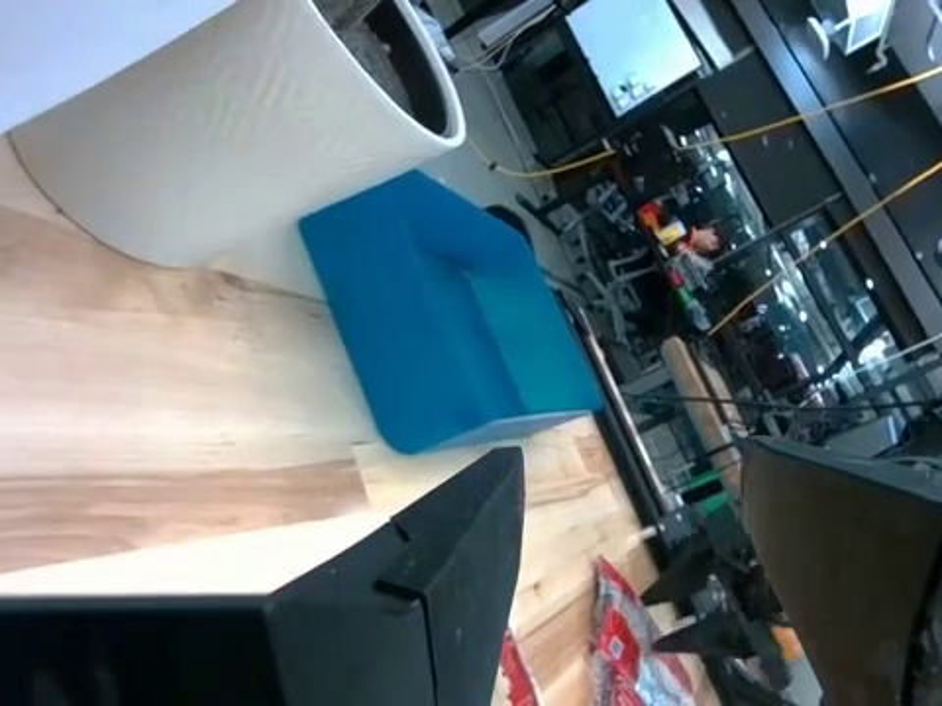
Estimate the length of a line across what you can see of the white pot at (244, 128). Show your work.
Real size ≈ 16.9 cm
Opposite edges: (71, 217), (424, 33)
Size in pixels = √((424 − 71)² + (217 − 33)²) = 398 px
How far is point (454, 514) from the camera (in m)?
0.077
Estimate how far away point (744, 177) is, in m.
3.149
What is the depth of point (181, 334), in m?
0.267
